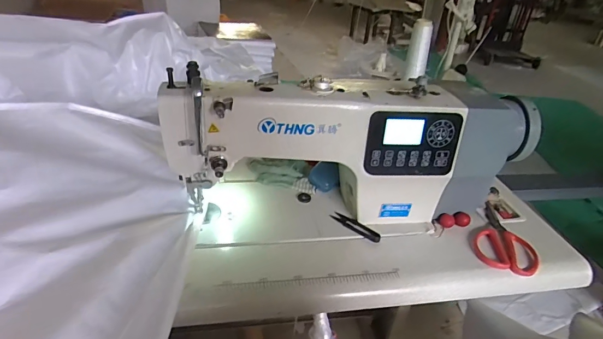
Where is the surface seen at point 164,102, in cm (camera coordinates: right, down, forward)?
(-18.8, -9.2, 52.8)

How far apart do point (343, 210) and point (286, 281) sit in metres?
0.199

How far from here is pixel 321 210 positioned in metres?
0.719

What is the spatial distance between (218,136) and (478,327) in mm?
812

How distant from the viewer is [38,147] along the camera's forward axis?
64.0cm

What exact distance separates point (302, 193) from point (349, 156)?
173 millimetres

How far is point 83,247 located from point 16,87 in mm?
1041

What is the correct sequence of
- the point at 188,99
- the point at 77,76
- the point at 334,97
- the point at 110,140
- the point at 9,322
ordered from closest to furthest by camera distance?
the point at 9,322
the point at 188,99
the point at 334,97
the point at 110,140
the point at 77,76

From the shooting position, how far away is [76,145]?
2.171 ft

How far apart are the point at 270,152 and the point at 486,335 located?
738mm

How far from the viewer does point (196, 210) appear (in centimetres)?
66.8

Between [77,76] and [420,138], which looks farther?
[77,76]

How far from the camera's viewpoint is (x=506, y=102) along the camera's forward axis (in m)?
0.678

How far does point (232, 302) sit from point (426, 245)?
344 millimetres

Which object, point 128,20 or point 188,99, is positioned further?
point 128,20

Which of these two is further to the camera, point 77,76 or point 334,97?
point 77,76

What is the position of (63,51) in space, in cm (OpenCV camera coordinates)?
(-77.1, -38.0, 124.6)

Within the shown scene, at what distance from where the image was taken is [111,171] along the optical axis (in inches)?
25.51

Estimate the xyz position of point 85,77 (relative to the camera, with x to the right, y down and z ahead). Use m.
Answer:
(-0.711, -0.303, 1.269)

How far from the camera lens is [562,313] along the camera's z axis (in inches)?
60.15

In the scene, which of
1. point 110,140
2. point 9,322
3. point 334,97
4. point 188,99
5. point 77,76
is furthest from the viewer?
point 77,76

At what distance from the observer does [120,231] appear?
56.6 cm

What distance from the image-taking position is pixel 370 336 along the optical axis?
54.70 inches
